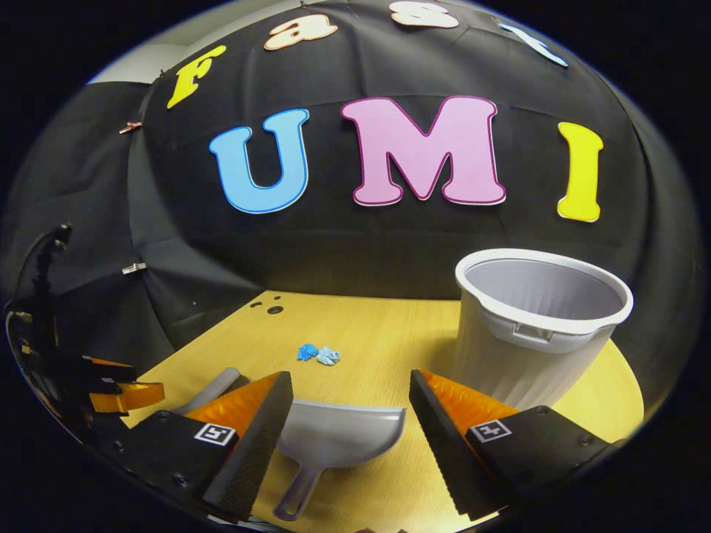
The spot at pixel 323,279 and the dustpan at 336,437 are 53 centimetres apart.
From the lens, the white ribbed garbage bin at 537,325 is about 14 centimetres away.
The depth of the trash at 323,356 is 46 centimetres.
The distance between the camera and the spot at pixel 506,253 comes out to 32 centimetres.
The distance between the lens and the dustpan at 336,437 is 27 centimetres.
